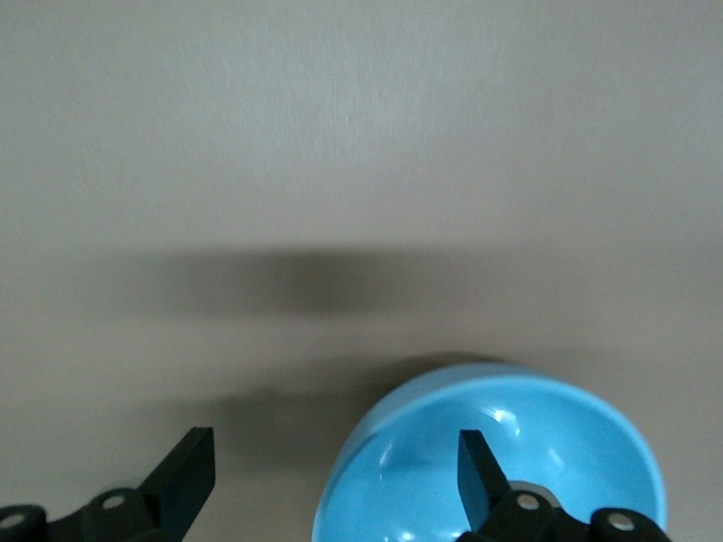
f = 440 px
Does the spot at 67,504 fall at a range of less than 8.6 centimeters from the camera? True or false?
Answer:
false
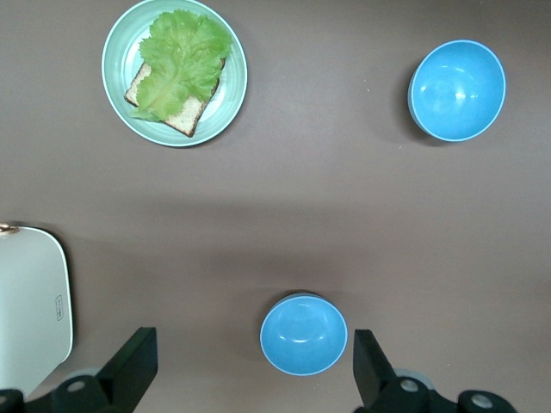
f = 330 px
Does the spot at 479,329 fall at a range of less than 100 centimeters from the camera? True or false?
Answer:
true
